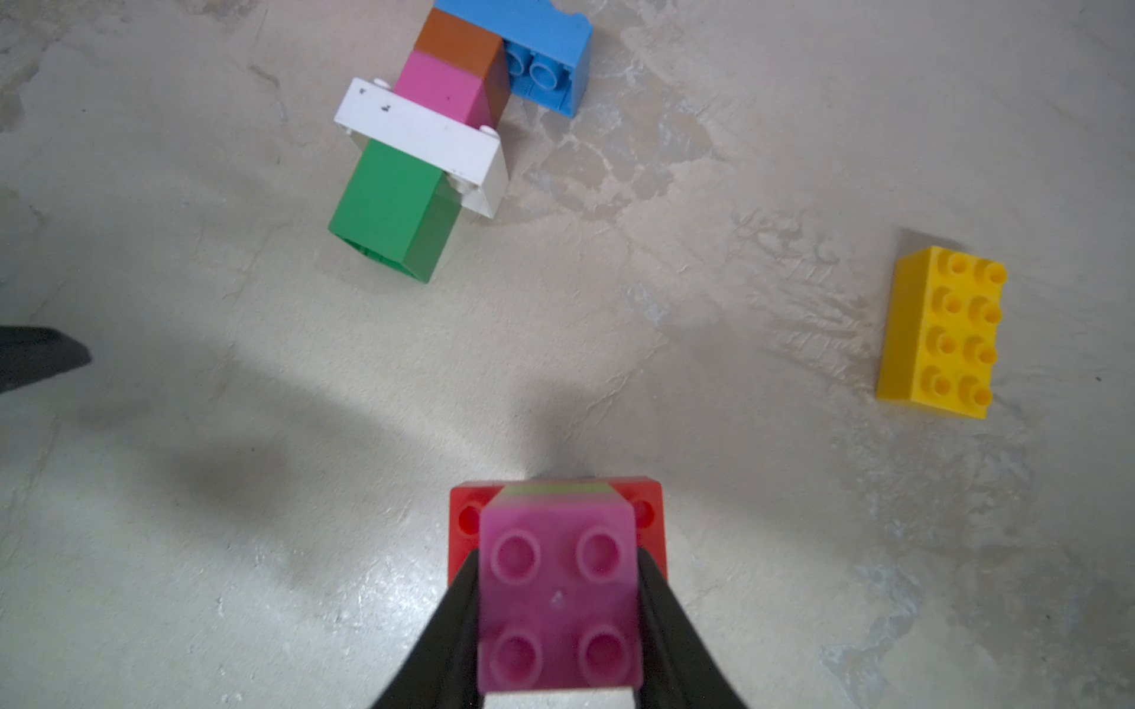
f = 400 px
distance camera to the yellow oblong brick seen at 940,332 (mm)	166
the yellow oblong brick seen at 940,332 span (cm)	6.4
